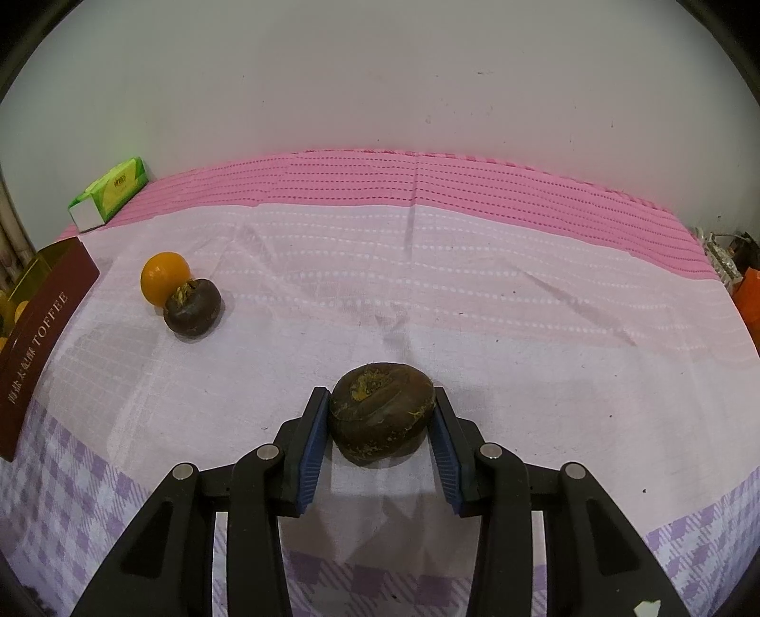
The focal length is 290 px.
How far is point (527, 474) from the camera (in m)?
0.063
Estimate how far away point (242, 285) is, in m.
0.175
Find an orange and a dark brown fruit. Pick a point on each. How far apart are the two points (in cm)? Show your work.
Orange: pixel (165, 271), depth ≈ 14.5 cm
Dark brown fruit: pixel (381, 403), depth ≈ 9.7 cm
Difference in the image plane ≈ 14.7 cm
Depth difference = 14.5 - 9.7 = 4.8 cm
Total distance = √(difference in the image plane² + depth difference²) = √(14.7² + 4.8²) = 15.5 cm
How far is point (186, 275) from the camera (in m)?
0.160
